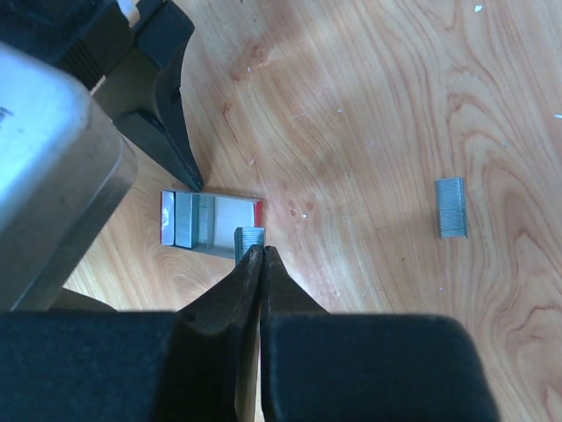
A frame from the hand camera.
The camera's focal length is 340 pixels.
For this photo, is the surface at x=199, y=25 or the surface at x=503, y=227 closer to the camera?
surface at x=503, y=227
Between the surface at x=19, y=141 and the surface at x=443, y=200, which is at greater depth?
surface at x=443, y=200
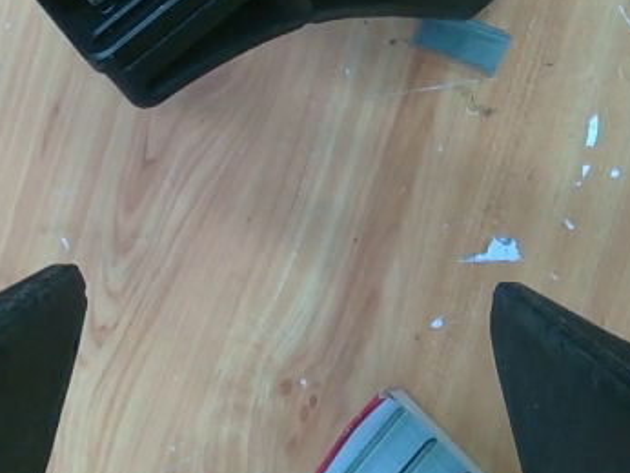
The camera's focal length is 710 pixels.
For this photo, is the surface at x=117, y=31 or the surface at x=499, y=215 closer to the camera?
surface at x=117, y=31
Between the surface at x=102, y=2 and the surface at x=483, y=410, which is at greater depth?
surface at x=483, y=410
